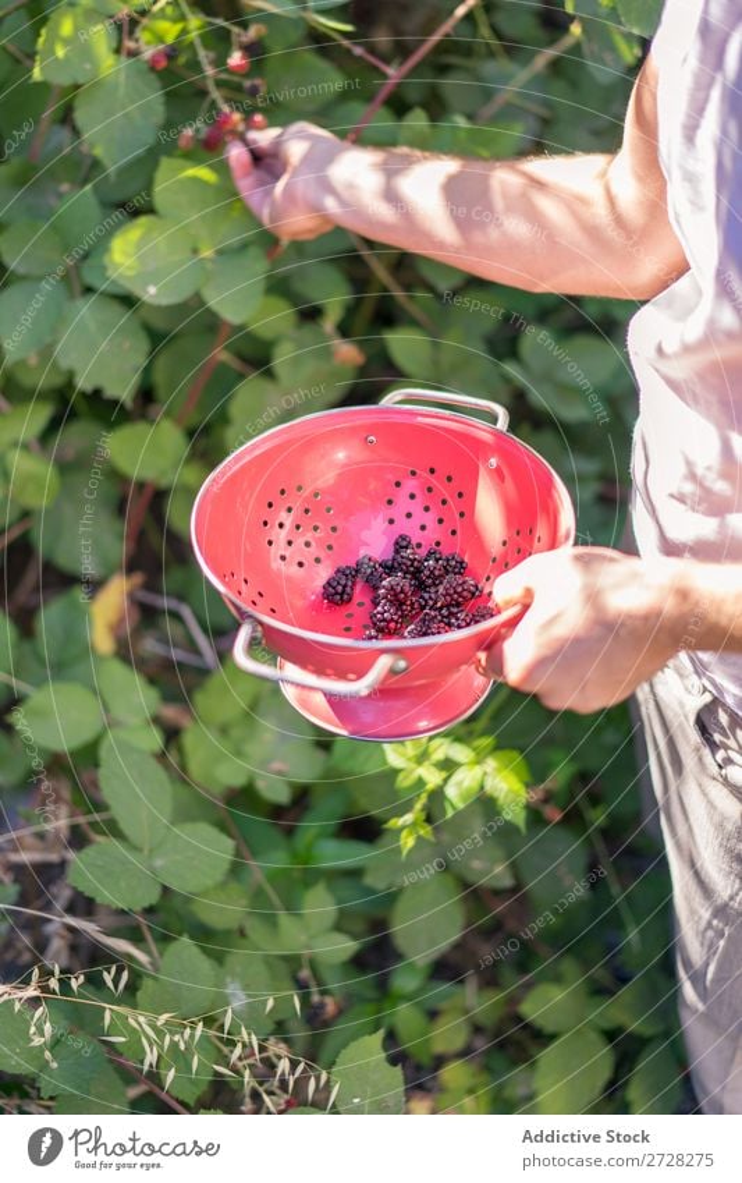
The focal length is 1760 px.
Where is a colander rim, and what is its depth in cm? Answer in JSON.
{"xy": [387, 640], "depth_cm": 104.7}
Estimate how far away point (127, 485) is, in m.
1.456
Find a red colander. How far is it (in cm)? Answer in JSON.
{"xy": [352, 517], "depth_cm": 120.8}
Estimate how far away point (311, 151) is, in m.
1.218
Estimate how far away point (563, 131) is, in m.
1.456
